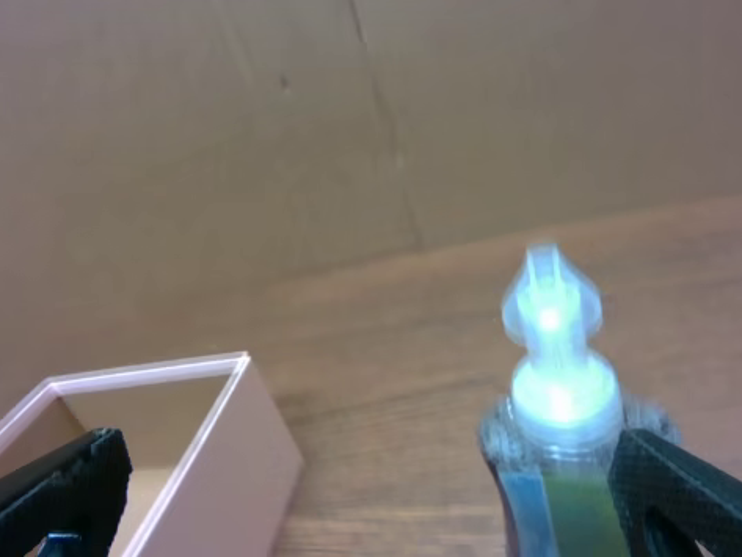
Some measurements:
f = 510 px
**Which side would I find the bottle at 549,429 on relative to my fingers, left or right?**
Right.

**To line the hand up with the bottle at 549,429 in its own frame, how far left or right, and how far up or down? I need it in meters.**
Right 0.070 m, then down 0.062 m.

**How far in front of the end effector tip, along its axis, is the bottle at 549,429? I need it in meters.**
0.079 m.

